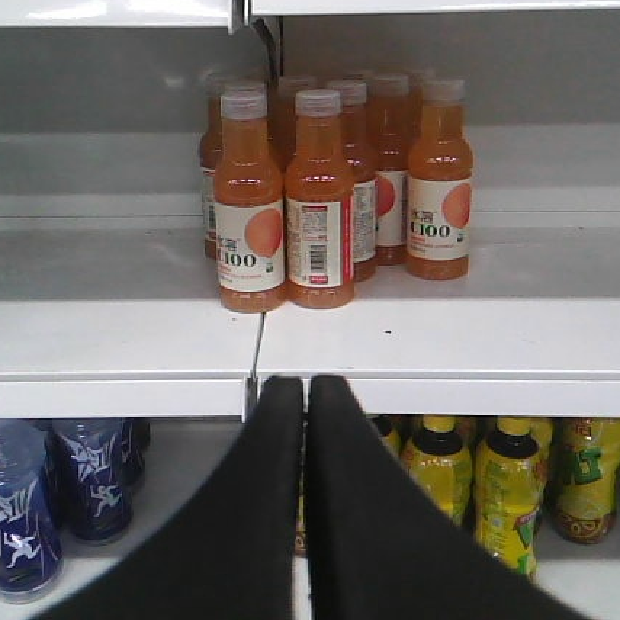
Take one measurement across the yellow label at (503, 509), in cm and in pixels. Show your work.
Physical size ≈ 5.5 cm
Edges: (476, 509), (536, 509)
Apparent size = 536 − 476 = 60 px
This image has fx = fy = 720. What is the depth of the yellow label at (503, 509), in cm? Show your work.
Depth = focal length × physical size / apparent size = 720 × 5.5 / 60 = 66.0 cm
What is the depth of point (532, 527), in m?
0.691
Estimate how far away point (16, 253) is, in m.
0.811
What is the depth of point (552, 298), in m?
0.684
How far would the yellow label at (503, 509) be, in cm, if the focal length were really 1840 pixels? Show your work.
Depth = focal length × physical size / apparent size = 1840 × 5.5 / 60 = 168.7 cm
